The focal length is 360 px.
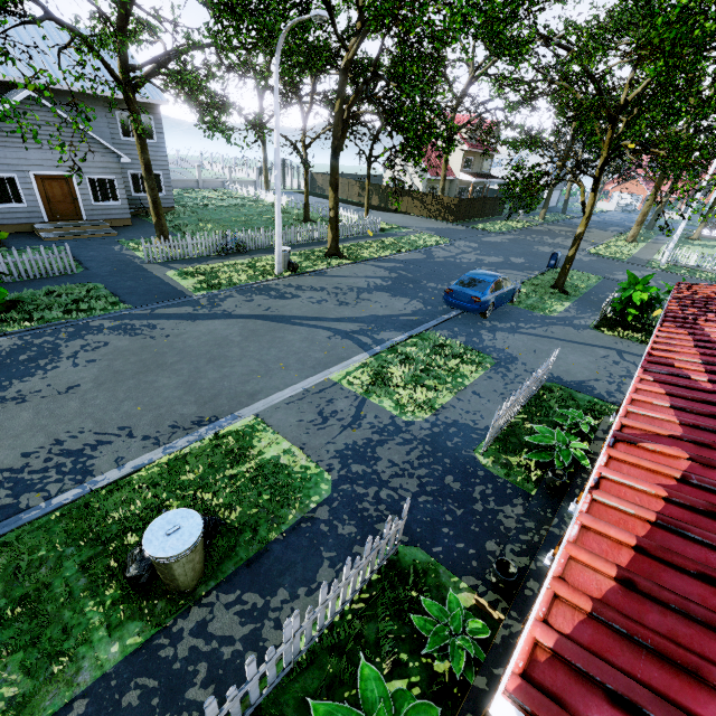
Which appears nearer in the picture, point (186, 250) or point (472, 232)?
point (186, 250)

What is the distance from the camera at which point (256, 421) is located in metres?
7.74

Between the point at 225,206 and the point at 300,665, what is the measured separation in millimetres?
30921

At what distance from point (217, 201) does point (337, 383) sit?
1040 inches

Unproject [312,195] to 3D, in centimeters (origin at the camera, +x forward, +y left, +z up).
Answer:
(4253, 538, 1934)

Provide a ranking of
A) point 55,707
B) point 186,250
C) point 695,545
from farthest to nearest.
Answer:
point 186,250 → point 55,707 → point 695,545

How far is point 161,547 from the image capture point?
164 inches

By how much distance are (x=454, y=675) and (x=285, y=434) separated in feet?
15.3

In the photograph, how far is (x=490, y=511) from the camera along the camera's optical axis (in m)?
6.09

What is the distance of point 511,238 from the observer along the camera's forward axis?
30000mm

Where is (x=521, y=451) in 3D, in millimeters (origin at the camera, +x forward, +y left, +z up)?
(7484, -3426, -1953)

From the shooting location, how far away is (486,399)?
9.03 m

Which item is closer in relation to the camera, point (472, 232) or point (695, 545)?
point (695, 545)

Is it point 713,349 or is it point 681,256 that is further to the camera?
point 681,256

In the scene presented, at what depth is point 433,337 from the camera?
11.9 m

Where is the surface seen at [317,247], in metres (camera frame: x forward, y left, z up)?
(20.69, 2.36, 6.37)

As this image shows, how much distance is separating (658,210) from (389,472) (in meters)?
55.3

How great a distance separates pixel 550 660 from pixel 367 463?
5.60 m

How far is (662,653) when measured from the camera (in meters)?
1.30

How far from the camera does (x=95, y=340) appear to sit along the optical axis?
9930mm

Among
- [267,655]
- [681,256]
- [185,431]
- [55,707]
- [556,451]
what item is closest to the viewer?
[267,655]

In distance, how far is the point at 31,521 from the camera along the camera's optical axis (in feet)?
17.6

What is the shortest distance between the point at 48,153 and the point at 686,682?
966 inches
